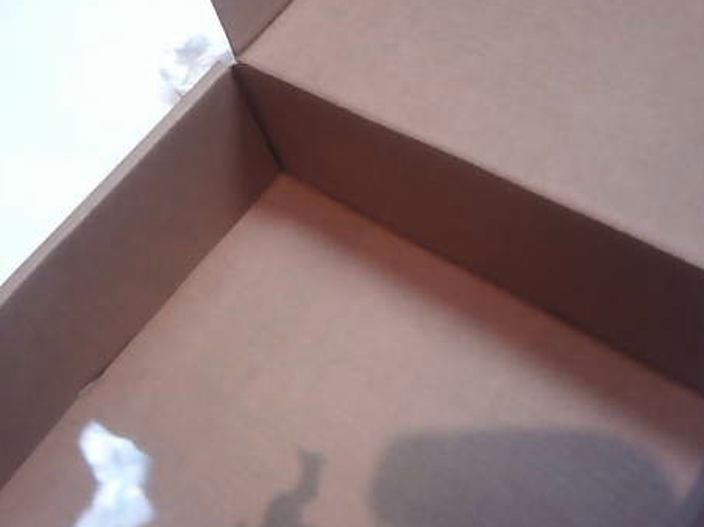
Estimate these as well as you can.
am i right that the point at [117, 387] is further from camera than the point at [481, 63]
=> yes
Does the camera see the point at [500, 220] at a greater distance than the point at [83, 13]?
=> no
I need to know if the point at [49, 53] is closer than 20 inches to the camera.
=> yes
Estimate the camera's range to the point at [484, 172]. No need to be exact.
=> approx. 8 inches
